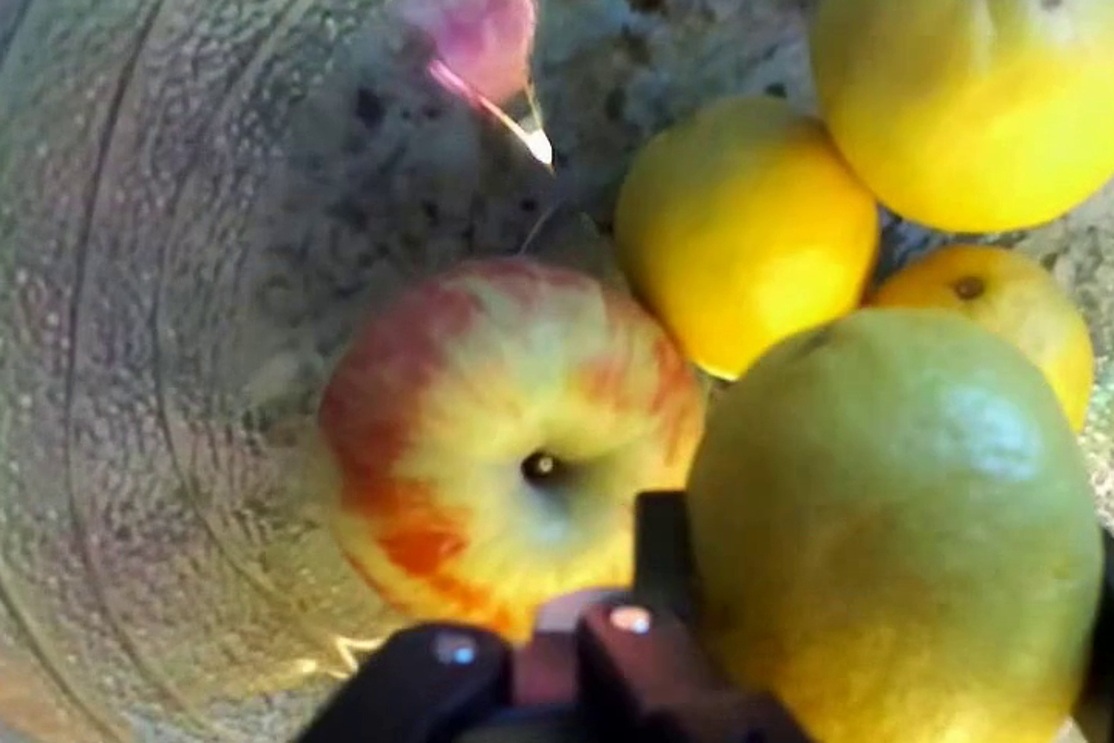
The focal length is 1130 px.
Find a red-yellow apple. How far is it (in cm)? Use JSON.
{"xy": [512, 437], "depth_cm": 21.9}
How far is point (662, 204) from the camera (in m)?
0.241
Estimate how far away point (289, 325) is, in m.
0.275
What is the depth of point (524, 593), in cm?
22.6
